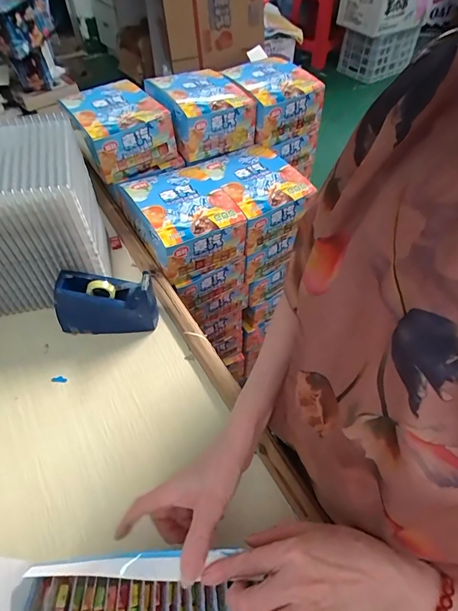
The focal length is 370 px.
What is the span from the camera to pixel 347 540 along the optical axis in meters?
0.30

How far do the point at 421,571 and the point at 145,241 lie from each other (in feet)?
1.86

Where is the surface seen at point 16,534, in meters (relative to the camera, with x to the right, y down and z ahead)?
(-0.224, 0.242, 0.393)

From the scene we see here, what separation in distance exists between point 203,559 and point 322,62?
9.432ft

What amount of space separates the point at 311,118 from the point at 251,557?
2.565ft

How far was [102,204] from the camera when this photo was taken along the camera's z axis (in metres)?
0.71

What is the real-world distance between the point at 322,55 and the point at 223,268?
242.8cm

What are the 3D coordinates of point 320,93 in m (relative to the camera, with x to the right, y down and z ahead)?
(0.185, -0.428, 0.750)

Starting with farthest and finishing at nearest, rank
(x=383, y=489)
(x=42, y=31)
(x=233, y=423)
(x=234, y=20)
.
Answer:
(x=234, y=20), (x=42, y=31), (x=233, y=423), (x=383, y=489)

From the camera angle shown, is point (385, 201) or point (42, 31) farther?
point (42, 31)

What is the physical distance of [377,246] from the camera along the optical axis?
0.23 m

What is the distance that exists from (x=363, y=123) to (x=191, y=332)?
378 mm

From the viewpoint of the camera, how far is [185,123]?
2.245 ft

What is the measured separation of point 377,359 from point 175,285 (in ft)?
1.49

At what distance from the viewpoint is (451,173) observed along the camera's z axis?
0.19 m

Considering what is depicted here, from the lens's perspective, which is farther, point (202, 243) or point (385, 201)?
point (202, 243)

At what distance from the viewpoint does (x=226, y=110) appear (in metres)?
0.69

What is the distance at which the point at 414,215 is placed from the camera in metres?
0.20

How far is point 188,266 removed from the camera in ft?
2.06

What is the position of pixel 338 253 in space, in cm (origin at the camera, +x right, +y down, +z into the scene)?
(7.7, -3.6, 26.2)

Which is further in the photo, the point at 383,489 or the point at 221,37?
the point at 221,37

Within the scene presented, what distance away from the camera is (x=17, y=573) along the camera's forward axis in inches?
11.70

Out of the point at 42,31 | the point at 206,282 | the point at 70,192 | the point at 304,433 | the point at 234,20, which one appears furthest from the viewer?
the point at 234,20
